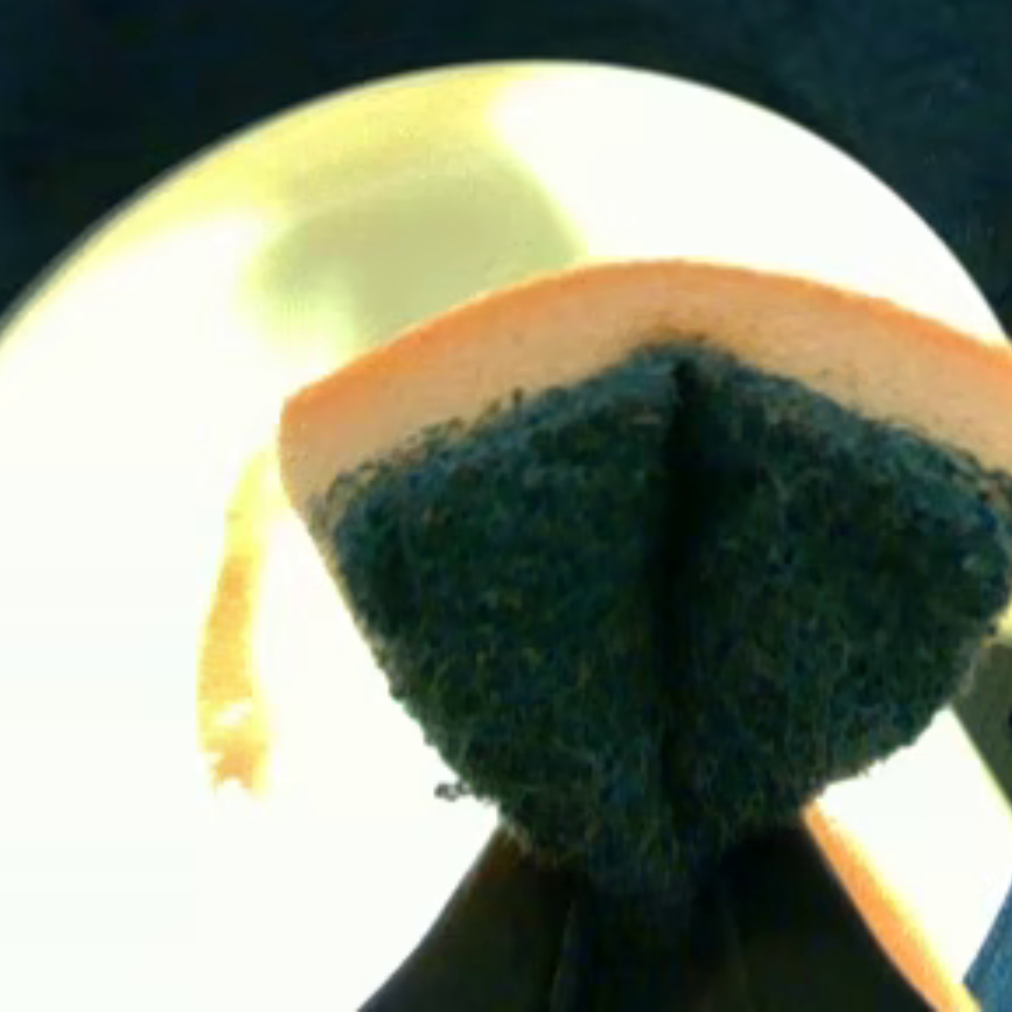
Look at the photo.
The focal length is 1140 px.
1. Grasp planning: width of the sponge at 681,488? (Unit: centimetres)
Roughly 3.9 cm.
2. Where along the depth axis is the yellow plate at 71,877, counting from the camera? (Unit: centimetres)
Roughly 15.4 cm.
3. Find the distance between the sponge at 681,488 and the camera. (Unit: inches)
Roughly 2.7 in.
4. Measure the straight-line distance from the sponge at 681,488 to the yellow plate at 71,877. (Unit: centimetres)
Roughly 13.3 cm.
